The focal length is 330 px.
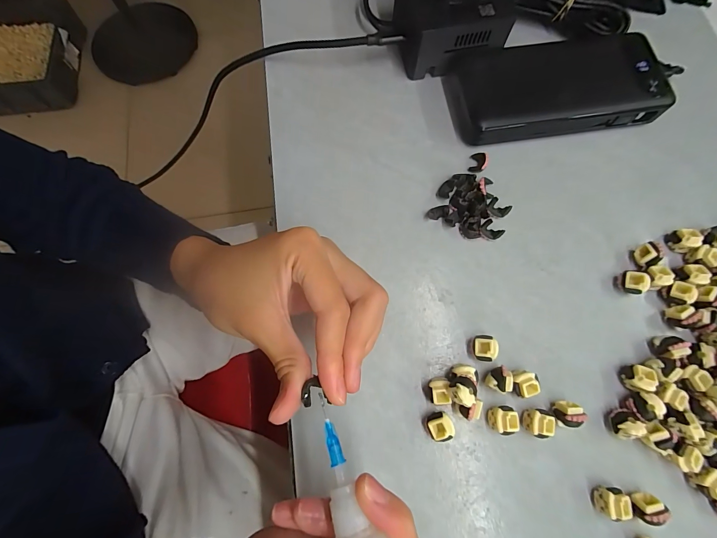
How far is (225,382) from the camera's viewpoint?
1.741ft

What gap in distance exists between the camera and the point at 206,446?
0.39 metres

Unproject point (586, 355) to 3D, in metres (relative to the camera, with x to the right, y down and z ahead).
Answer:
(0.152, 0.057, 0.222)

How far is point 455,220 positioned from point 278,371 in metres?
0.16

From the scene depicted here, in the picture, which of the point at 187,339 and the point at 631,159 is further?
the point at 187,339

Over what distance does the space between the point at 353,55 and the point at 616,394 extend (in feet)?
1.06

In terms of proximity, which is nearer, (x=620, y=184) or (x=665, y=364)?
(x=665, y=364)

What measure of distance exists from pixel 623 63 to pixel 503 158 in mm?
116

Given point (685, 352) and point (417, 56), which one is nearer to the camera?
point (685, 352)

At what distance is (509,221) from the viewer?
0.24 meters

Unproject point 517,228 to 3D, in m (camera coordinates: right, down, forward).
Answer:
(0.118, -0.030, 0.245)

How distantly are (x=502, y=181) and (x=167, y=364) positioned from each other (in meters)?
0.39

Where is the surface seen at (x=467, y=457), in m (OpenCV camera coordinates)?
(0.067, 0.116, 0.204)

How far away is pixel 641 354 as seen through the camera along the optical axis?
22.4 centimetres

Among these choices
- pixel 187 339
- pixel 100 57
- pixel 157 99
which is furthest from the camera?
pixel 100 57

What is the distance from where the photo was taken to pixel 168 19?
51.12 inches

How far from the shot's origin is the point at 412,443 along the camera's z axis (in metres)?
0.20

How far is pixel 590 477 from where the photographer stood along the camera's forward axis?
0.20 metres

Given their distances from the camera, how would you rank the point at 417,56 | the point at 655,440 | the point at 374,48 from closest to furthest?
the point at 655,440 → the point at 417,56 → the point at 374,48

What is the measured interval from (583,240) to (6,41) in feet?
6.19

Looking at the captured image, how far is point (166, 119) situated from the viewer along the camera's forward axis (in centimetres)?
122.7

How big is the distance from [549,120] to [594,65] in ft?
0.19

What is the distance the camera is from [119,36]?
4.346 feet
